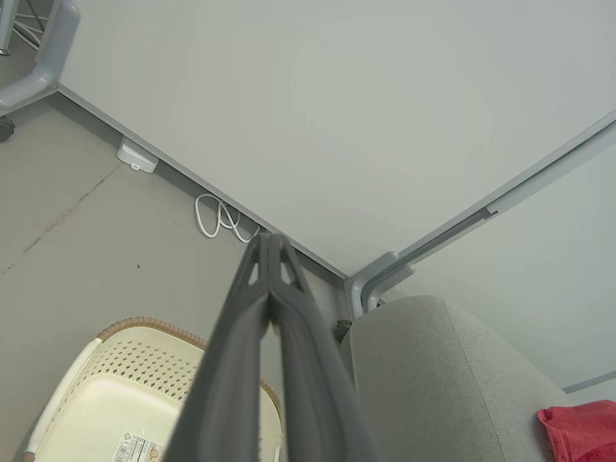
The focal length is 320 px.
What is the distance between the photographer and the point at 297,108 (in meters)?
0.665

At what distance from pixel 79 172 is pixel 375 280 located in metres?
0.850

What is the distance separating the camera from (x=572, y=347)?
1.235m

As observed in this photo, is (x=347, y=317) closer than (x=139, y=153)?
No

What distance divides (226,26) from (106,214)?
442mm

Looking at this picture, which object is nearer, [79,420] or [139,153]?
[79,420]

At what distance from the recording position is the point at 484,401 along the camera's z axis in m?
0.506

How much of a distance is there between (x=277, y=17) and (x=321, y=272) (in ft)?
2.421

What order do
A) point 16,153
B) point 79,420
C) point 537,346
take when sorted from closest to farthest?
point 79,420, point 16,153, point 537,346

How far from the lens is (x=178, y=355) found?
427mm

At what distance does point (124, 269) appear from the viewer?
56.5 cm

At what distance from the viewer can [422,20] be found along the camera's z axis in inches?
22.44

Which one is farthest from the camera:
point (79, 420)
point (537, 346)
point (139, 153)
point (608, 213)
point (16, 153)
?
point (537, 346)

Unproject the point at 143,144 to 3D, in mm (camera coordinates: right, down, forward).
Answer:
(-394, -207, 710)

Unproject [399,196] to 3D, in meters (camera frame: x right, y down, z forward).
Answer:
(0.230, -0.088, 0.816)

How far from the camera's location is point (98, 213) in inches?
23.24

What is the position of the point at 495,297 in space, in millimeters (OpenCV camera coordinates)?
(601, 214, 1064)

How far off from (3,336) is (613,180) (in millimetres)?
1239

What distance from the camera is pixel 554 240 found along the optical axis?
0.904m

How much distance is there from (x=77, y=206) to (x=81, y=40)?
0.336 meters

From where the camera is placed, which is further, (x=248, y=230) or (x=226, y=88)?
(x=248, y=230)

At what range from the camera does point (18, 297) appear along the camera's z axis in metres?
0.419

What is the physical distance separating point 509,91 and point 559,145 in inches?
7.74
